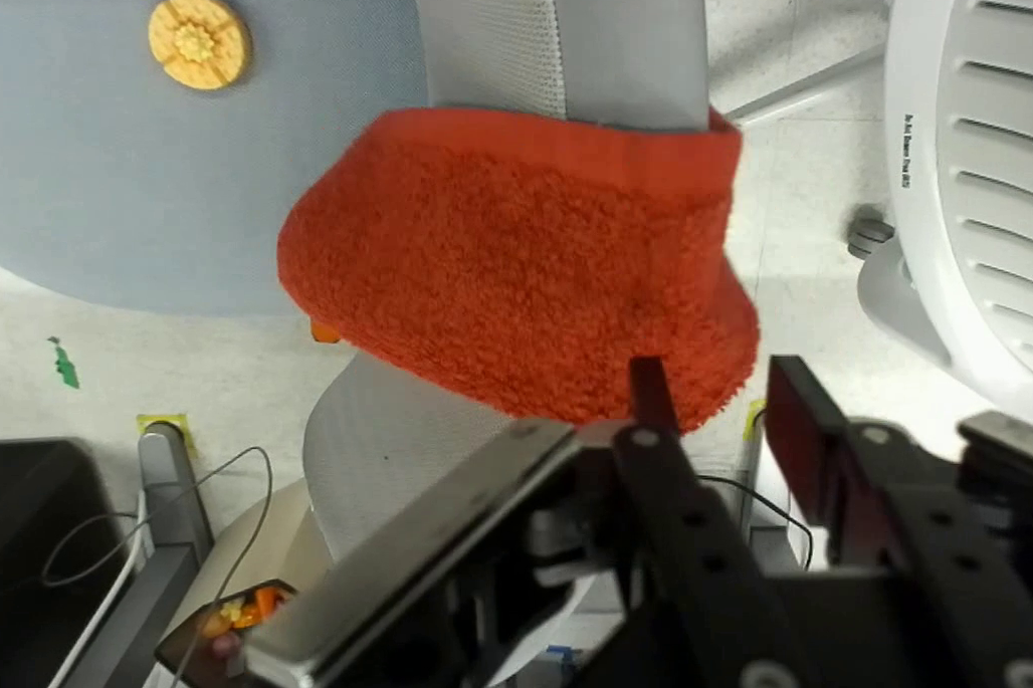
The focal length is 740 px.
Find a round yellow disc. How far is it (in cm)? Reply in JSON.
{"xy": [199, 41], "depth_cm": 58.9}
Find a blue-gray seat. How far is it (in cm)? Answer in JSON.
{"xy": [136, 211], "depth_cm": 66.7}
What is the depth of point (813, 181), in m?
1.147
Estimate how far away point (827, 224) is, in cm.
117.4
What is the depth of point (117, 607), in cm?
118.6
